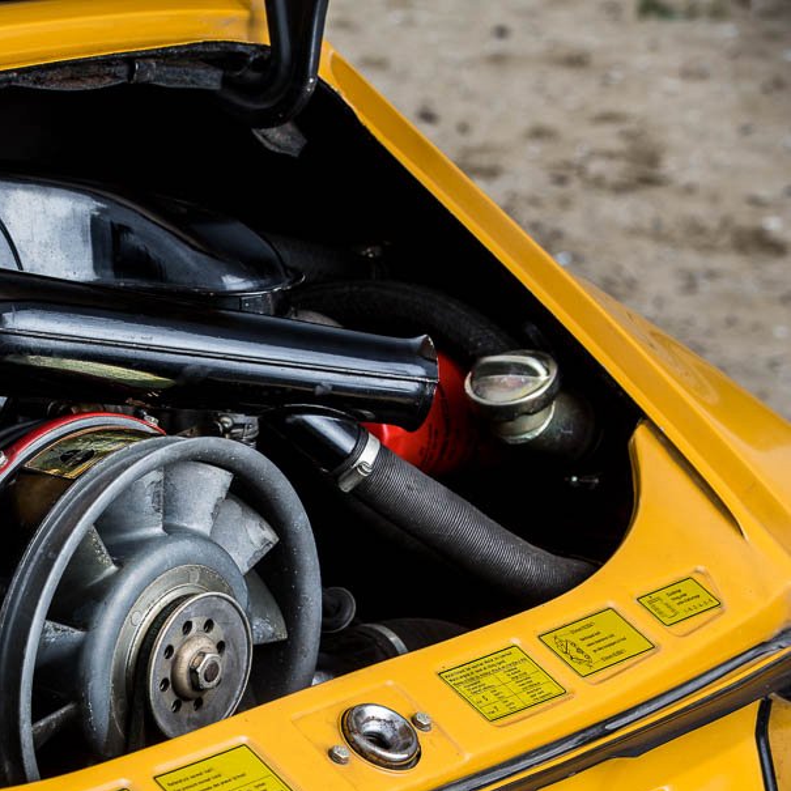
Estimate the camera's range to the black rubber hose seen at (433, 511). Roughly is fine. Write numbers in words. One hundred eighty-six centimetres.
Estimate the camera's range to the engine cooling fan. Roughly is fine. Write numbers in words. One hundred sixty centimetres.
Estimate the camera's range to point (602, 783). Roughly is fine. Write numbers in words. One hundred sixty-three centimetres.
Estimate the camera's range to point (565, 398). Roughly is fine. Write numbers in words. One hundred ninety-five centimetres.
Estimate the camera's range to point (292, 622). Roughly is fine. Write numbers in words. One hundred seventy-four centimetres.
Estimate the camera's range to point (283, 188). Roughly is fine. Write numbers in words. Two hundred sixteen centimetres.
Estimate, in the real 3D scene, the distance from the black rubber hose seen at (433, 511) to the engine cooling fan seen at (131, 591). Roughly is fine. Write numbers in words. Thirty-seven centimetres.
